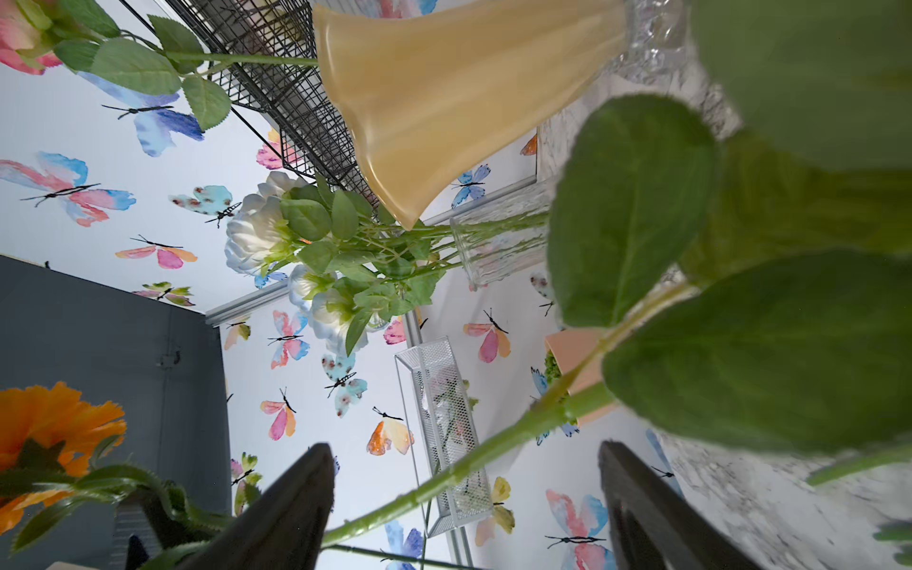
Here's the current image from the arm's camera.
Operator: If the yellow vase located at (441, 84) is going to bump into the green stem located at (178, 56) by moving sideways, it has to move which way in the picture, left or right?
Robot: left
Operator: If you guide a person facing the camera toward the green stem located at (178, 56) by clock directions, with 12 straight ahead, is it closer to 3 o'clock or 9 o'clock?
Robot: 3 o'clock
